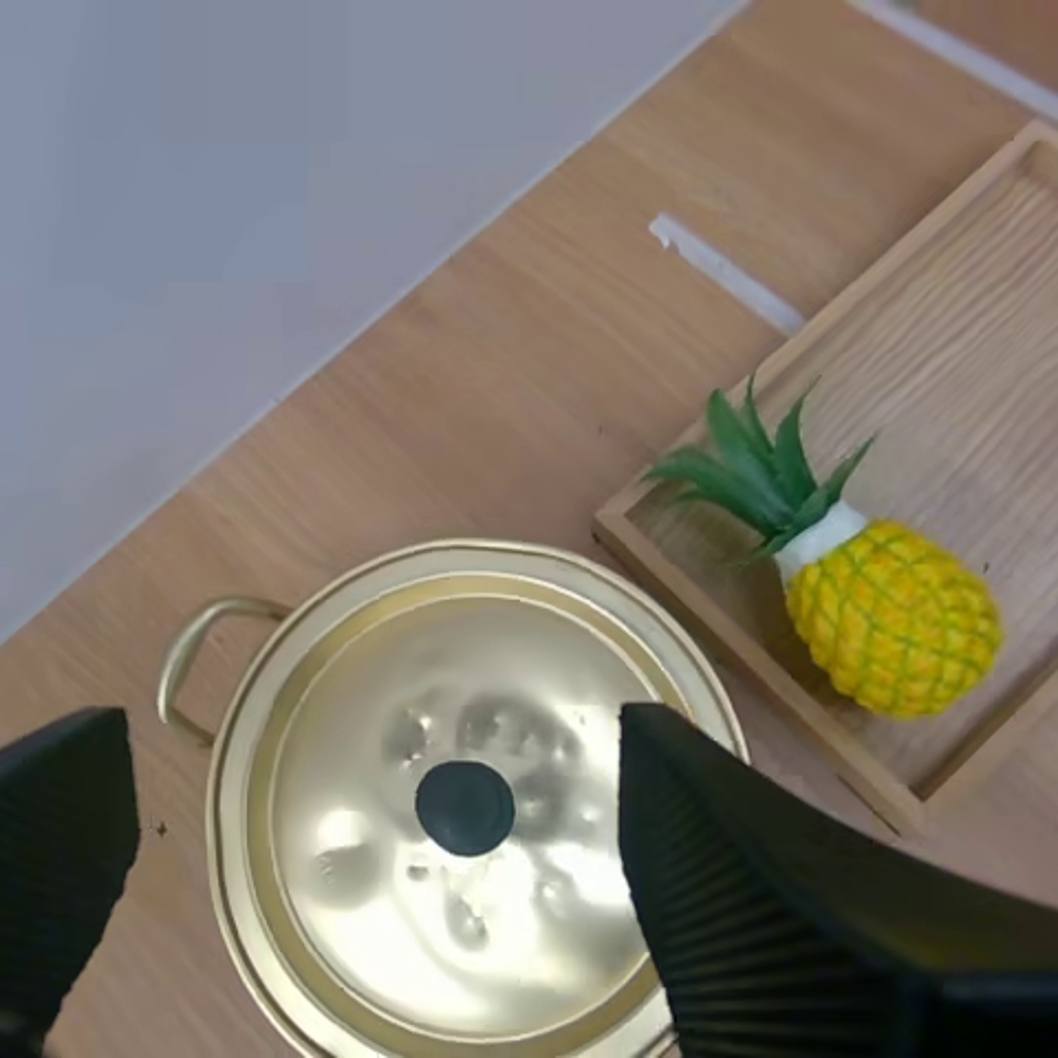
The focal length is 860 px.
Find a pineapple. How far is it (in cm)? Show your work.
Pixel: (887, 611)
Edge pixels: (709, 401), (963, 692)
Size in the image = √((963 − 709)² + (692 − 401)²) = 386 px
True size ≈ 11.2 cm
Distance = focal length × true size ÷ size in the image = 860 × 11.2 ÷ 386 = 25.0 cm
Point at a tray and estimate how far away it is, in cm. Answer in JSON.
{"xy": [990, 347], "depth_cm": 31.5}
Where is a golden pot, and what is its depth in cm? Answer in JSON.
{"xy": [417, 880], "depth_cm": 22.6}
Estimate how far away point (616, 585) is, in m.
0.243
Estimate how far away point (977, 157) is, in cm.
34.3
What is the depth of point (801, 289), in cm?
33.8
